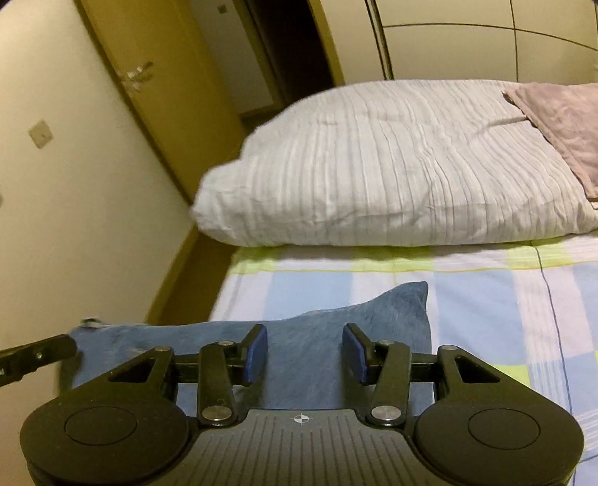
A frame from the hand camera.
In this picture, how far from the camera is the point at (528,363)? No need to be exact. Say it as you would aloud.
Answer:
eleven inches
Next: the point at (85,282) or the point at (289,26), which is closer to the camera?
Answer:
the point at (85,282)
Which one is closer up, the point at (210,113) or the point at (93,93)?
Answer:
the point at (93,93)
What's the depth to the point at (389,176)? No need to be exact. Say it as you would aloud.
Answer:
seventeen inches
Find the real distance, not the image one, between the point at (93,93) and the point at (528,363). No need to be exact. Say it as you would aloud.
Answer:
sixty-seven inches
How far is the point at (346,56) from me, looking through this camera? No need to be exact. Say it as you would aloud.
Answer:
sixty-one inches
